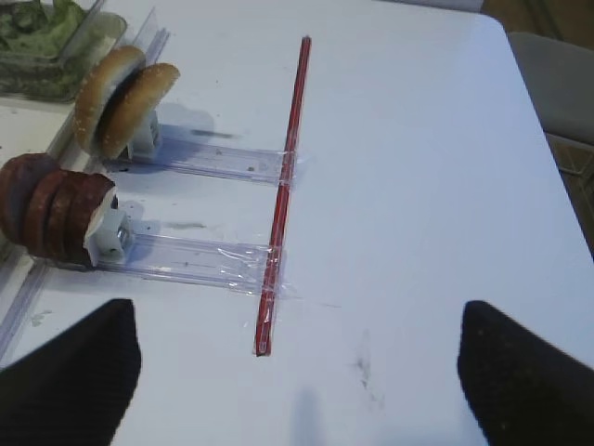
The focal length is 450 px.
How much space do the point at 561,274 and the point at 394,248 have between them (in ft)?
0.453

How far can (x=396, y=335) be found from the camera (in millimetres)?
327

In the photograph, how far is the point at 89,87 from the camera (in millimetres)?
332

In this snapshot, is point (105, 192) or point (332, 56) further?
point (332, 56)

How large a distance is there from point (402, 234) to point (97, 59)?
0.365m

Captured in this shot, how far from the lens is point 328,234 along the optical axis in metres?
0.377

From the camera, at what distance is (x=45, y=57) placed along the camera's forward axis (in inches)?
16.92

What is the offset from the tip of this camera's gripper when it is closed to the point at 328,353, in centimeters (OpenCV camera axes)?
(2.0, 6.7, 19.5)

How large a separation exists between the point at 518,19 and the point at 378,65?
187.1cm

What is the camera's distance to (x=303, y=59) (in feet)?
1.741

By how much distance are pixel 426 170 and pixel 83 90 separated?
30.3cm

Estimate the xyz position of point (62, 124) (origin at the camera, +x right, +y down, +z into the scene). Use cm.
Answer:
(-20.3, -7.3, 39.1)

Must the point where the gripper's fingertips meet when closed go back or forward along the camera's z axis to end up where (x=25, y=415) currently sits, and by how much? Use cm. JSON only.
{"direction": "back", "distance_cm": 4.6}

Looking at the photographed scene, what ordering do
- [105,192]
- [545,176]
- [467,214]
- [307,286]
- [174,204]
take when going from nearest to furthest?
[105,192], [307,286], [174,204], [467,214], [545,176]

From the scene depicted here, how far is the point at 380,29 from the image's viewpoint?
59.1 cm

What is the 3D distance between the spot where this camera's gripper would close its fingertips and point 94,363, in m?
0.049

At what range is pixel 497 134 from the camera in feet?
1.578

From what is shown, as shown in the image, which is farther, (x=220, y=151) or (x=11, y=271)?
(x=220, y=151)

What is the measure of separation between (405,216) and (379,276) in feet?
0.227

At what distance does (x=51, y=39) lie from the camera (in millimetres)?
455

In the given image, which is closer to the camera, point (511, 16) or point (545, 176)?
point (545, 176)

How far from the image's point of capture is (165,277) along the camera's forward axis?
338 millimetres

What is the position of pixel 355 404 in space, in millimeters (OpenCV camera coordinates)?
(36, 127, 295)

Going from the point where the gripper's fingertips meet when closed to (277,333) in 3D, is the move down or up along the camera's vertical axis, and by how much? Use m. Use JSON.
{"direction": "down", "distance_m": 0.054}

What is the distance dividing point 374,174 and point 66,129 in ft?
0.905

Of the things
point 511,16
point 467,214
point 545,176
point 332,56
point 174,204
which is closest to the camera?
point 174,204

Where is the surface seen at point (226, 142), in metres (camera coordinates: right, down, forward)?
(-0.069, -0.064, 0.433)
